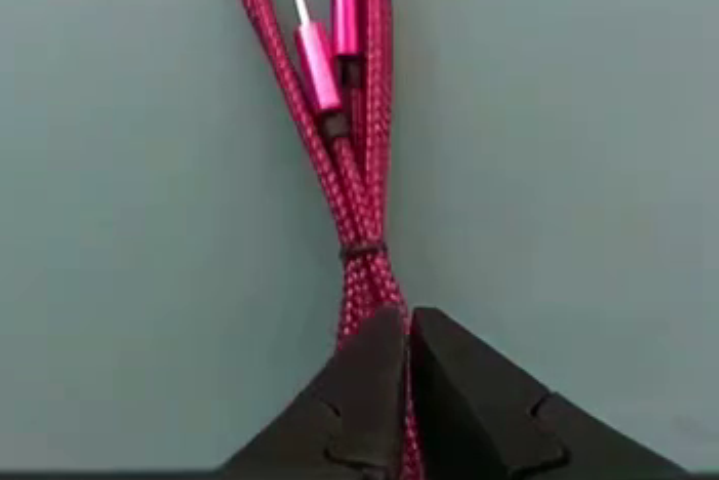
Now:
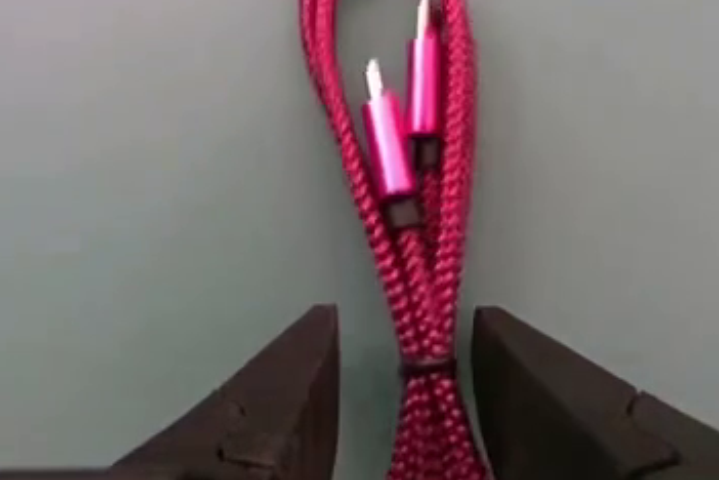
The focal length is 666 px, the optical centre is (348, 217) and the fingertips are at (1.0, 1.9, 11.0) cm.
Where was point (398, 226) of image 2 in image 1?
[332, 136]
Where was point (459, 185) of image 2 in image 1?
[380, 100]
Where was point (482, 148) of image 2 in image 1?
[392, 81]
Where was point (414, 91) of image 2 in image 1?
[338, 16]
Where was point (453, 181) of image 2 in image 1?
[375, 96]
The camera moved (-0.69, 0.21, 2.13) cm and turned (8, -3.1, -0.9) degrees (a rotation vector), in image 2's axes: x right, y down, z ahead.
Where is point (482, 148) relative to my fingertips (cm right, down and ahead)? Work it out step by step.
In image 1: (392, 81)
Lens distortion: small
With the camera's turn undone = (392, 81) rotated by (-8, 3.1, 0.9) degrees = (429, 176)
Shift in x = 429 − 482 = -53 px
Pixels from centre = 429 − 348 = 81 px
Depth = (focal length × move right − pixels from centre × move ahead) / shift = (666 × (-0.69) − 81 × 2.13) / (-53) = (-459.54 − 172.53) / (-53) = -632.07 / (-53) = 11.9 cm
Right of the camera = (x − centre x) × depth / focal length = (482 − 348) × 11.9 / 666 = 2.4 cm
Down from the camera = (y − centre y) × depth / focal length = (148 − 217) × 11.9 / 666 = -1.2 cm
From the fingertips = (right, down, depth) − fingertips = (2.4, -1.2, 11.9) − (1.0, 1.9, 11.0) = (1.4, -3.1, 0.9) cm
Would the fingertips close on that exact spot? no
